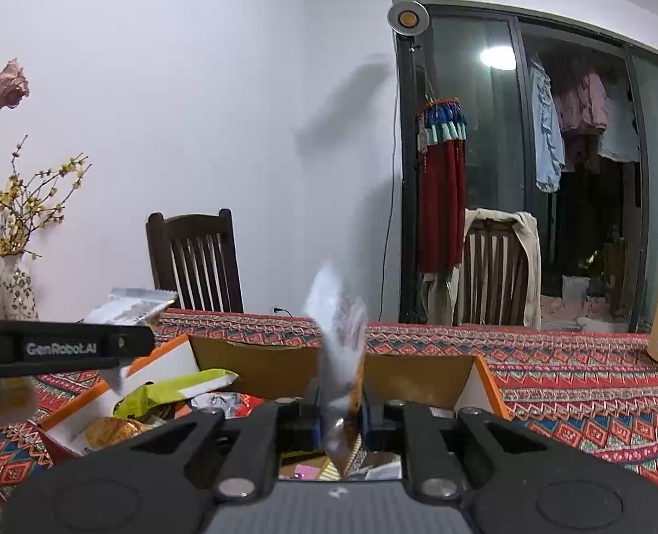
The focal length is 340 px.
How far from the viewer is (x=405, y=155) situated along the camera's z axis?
168.4 cm

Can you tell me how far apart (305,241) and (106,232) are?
1.30 meters

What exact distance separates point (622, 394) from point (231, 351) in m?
0.50

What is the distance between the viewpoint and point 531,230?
4.531 feet

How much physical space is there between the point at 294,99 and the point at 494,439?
2.05m

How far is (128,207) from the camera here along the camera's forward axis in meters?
0.79

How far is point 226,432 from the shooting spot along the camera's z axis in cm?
7.7

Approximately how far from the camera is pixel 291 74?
1743 millimetres

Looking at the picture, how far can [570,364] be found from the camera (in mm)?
405

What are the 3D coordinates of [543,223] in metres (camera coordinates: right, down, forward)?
(2.017, -0.467, 2.794)

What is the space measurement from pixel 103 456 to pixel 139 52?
107.0cm

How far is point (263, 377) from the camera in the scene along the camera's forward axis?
36.0cm

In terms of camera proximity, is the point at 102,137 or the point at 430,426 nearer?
the point at 430,426

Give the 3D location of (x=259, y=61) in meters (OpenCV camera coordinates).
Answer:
(-0.331, -0.978, 1.398)

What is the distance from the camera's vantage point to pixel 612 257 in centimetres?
279.4

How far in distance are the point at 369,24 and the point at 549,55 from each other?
1.53 metres

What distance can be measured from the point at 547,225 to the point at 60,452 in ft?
11.60

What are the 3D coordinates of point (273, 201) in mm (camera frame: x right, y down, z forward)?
(-272, -322, 1662)

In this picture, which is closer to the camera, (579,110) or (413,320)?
(413,320)

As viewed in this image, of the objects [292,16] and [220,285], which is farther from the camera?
[292,16]

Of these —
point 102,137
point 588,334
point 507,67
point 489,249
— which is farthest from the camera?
point 507,67

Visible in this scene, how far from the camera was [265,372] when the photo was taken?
36.0 centimetres

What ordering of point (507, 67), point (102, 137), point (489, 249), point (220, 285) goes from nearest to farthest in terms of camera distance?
1. point (102, 137)
2. point (220, 285)
3. point (489, 249)
4. point (507, 67)
